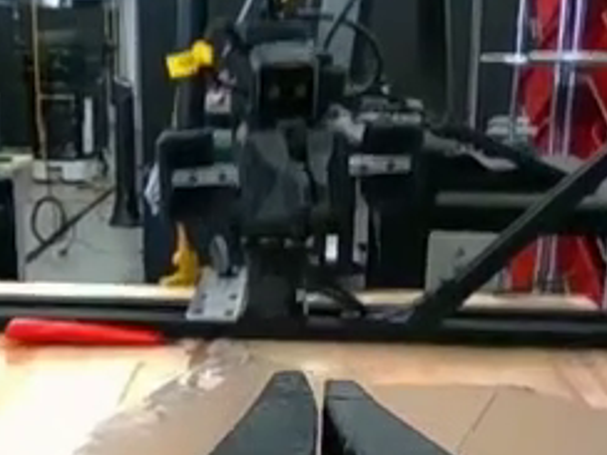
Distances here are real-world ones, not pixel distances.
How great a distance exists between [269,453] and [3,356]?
683mm

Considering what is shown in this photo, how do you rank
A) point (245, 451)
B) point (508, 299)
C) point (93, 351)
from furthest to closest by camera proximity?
point (508, 299) > point (93, 351) > point (245, 451)

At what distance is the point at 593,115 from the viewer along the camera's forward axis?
2445 mm

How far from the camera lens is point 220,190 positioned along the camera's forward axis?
594mm

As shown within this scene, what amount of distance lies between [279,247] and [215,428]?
24.5 centimetres

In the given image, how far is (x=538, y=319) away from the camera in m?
0.826

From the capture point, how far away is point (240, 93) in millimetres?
622

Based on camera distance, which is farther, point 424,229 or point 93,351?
point 424,229

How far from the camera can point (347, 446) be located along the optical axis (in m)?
0.084

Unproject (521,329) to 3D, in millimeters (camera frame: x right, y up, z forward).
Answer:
(206, -98, 783)

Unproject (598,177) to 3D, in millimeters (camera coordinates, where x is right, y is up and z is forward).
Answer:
(268, 44, 763)

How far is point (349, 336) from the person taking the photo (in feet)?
2.547

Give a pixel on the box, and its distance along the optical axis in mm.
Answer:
[531,446], 532 mm

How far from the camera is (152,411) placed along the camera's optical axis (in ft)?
1.834

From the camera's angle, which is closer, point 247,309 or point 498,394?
point 498,394

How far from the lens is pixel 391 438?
0.279ft

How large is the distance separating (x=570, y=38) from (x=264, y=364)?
2.164 metres

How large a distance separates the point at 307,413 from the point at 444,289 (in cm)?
70.5
